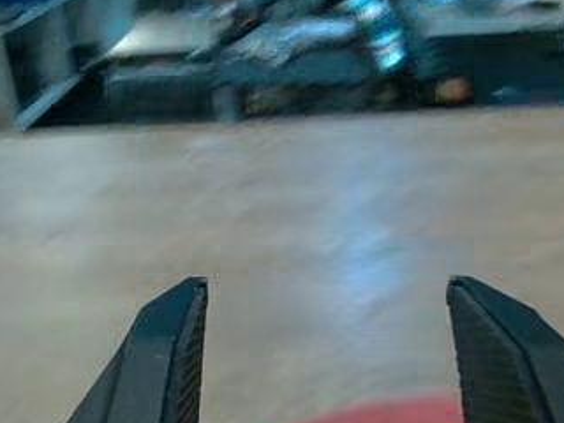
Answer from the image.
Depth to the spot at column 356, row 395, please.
Roughly 269 mm from the viewpoint.
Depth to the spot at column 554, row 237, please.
Roughly 369 mm from the viewpoint.
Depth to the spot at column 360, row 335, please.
Roughly 304 mm from the viewpoint.
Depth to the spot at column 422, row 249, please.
Roughly 366 mm from the viewpoint.
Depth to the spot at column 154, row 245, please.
Roughly 387 mm from the viewpoint.
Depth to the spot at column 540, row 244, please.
Roughly 364 mm from the viewpoint.
